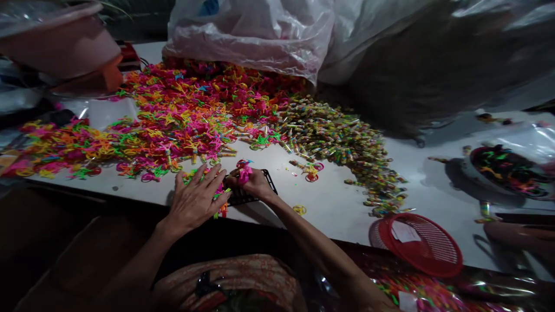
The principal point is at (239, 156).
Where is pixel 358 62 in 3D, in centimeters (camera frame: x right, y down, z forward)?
(38.6, -40.5, 44.8)

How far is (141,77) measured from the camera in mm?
579

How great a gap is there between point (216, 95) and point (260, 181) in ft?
1.414

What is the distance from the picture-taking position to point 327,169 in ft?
1.377

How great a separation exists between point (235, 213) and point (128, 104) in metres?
0.617

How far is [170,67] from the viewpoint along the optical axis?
570 mm

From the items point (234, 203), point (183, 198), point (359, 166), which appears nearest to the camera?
point (183, 198)

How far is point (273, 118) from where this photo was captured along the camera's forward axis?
482mm

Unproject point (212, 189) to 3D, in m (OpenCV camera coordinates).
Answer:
(-0.051, 0.083, 0.259)

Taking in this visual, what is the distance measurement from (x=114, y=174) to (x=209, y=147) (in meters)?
0.278

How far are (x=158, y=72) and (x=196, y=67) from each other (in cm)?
17.1

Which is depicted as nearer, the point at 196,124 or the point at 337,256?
the point at 337,256

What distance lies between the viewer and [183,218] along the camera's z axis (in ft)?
0.719

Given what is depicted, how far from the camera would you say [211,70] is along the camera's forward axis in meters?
0.523

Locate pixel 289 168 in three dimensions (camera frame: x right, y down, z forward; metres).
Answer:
(0.147, 0.049, 0.411)

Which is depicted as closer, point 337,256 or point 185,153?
point 337,256

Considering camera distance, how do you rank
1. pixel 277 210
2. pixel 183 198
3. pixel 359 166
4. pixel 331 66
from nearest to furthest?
pixel 183 198 < pixel 277 210 < pixel 359 166 < pixel 331 66

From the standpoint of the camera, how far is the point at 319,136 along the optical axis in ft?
1.452

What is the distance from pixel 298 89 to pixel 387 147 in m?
0.419

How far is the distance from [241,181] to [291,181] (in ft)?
0.587

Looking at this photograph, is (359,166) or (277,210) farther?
(359,166)

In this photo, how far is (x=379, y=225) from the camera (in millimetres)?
340

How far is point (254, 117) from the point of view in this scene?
1.635ft
